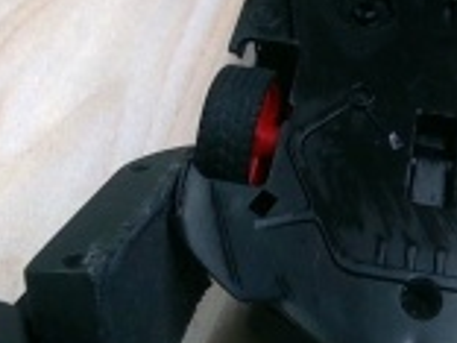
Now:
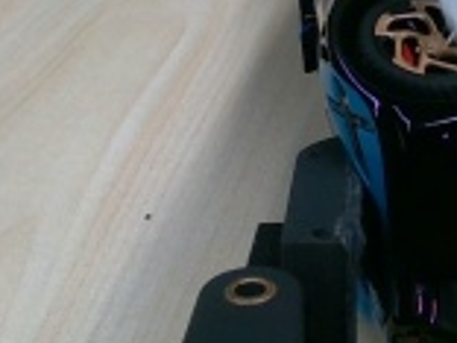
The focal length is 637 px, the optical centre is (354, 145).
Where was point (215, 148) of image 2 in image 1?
hidden
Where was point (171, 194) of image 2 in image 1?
hidden
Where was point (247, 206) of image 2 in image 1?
hidden
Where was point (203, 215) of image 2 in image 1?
hidden
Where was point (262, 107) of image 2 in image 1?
out of view
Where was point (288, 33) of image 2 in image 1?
out of view
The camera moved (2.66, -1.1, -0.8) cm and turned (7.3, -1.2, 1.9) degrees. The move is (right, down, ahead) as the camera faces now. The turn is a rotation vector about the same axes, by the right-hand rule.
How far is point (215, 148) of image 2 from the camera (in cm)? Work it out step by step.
Match in image 1: hidden, so can't triangulate
Depth by eye ≈ 15.9 cm
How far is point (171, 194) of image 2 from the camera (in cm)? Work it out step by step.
Match in image 1: hidden, so can't triangulate
Depth by eye ≈ 15.0 cm
